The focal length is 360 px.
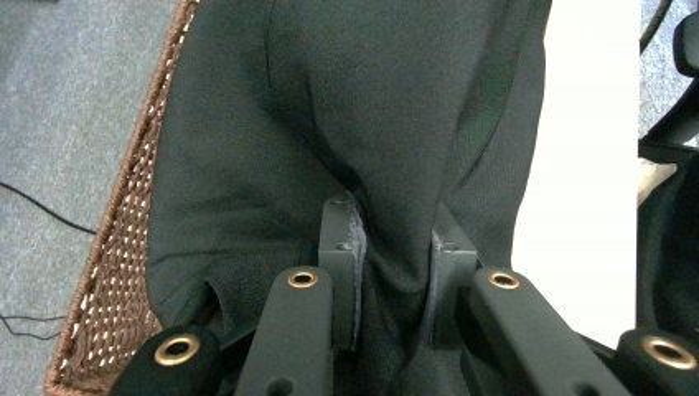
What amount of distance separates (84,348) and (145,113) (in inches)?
8.43

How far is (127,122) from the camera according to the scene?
4.124ft

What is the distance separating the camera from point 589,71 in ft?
1.379

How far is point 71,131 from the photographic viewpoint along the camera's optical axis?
127.9cm

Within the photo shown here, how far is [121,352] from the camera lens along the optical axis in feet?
1.153

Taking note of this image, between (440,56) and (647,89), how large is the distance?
140.5 cm

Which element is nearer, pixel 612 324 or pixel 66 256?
pixel 612 324

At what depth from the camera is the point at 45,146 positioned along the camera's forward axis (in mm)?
1278

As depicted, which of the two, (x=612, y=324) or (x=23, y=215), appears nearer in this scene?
(x=612, y=324)

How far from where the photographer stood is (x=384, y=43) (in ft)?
0.260

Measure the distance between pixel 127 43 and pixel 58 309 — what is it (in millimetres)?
970

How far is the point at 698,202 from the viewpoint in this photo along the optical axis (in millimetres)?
413

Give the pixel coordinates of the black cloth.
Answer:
(347,141)

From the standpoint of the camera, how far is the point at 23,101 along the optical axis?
133.5 centimetres

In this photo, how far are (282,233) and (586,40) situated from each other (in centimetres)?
48.2

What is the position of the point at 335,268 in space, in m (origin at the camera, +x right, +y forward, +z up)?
(-0.003, 0.077, -0.015)

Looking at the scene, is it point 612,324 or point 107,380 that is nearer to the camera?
point 107,380

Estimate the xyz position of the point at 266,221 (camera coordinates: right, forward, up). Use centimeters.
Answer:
(-2.9, 12.8, -0.9)
